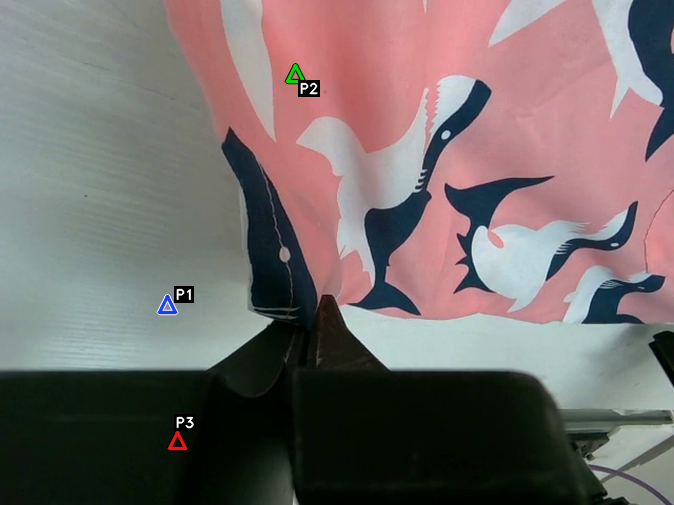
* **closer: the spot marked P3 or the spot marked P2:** spot marked P3
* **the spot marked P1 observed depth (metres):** 0.20
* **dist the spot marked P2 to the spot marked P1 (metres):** 0.12
